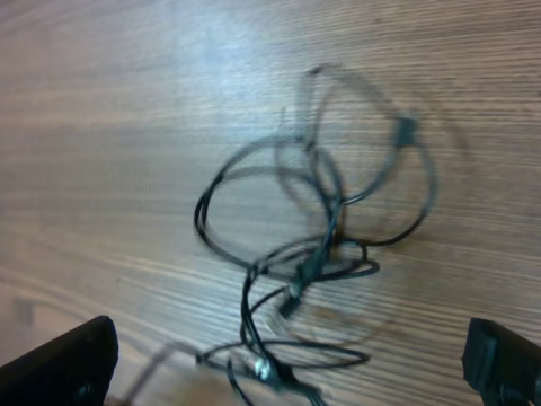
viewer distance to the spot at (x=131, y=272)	40.3 centimetres.
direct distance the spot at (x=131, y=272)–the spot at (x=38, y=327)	22.4 centimetres.
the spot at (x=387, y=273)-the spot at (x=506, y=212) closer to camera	The spot at (x=506, y=212).
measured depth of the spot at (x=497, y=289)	23.2 centimetres.
